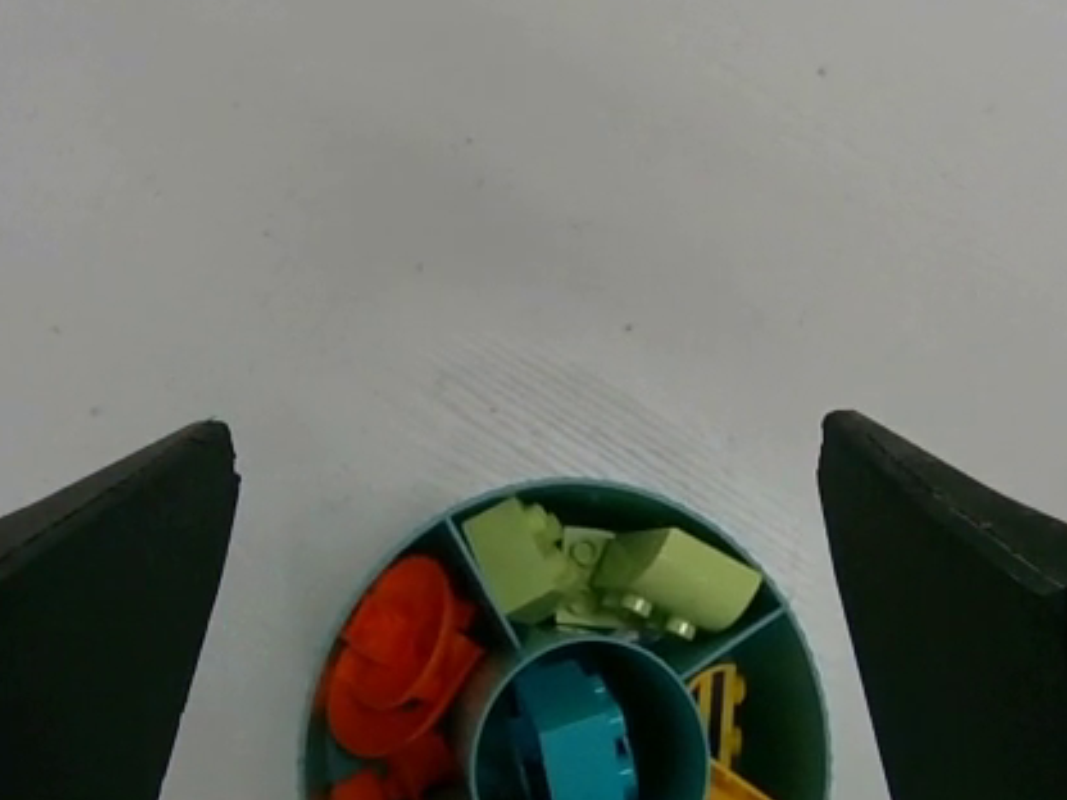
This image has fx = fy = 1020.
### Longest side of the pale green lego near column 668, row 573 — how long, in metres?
about 0.047 m

